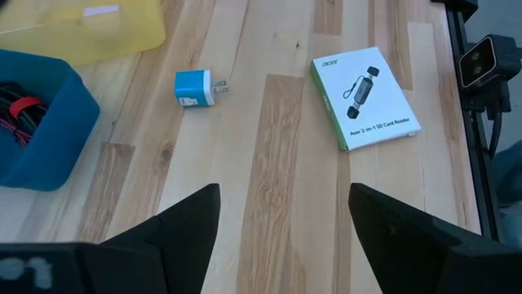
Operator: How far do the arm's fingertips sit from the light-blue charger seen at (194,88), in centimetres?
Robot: 21.0
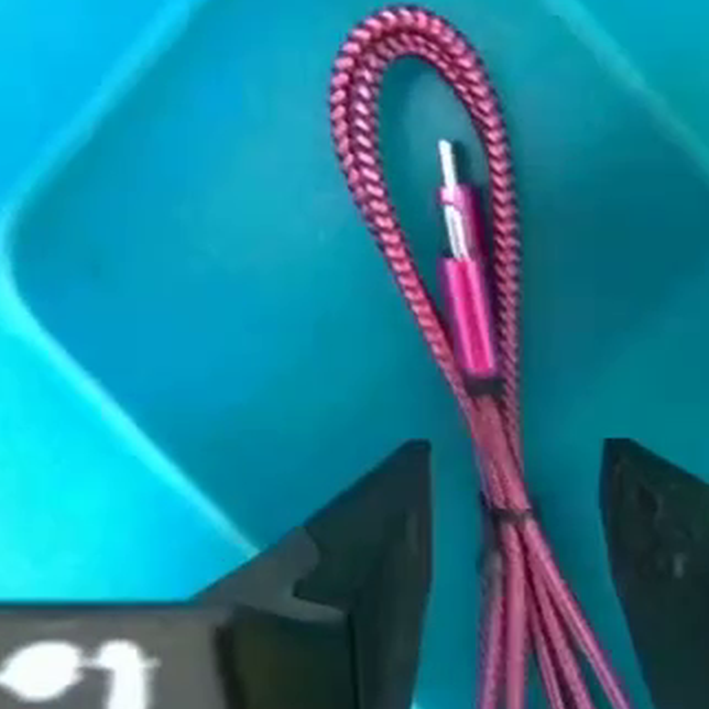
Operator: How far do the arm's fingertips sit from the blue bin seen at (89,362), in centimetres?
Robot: 9.2
